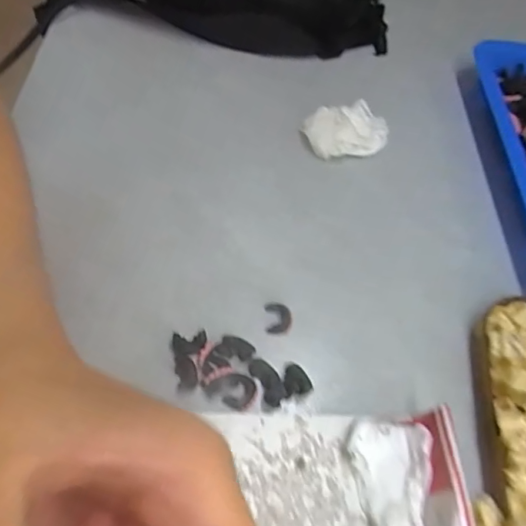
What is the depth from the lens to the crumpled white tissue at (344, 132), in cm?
29.7
